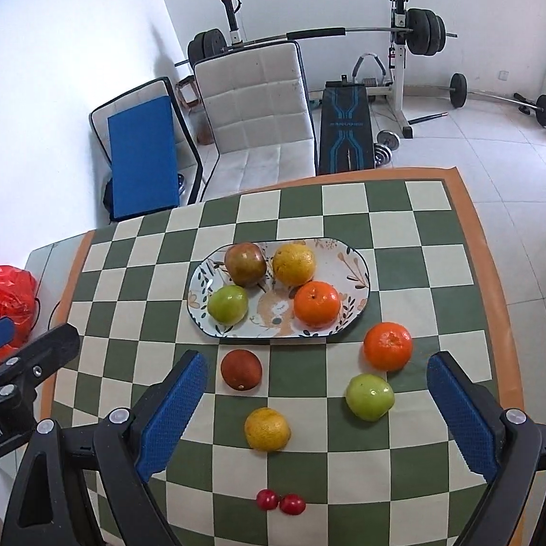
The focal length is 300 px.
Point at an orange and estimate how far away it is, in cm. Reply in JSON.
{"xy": [388, 343], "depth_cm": 34.8}
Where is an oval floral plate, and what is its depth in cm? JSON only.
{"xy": [340, 265], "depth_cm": 44.8}
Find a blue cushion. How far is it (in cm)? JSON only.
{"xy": [143, 153], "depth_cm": 90.9}
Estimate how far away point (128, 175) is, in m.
0.93
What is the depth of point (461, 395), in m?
0.08
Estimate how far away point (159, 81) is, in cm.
82.8
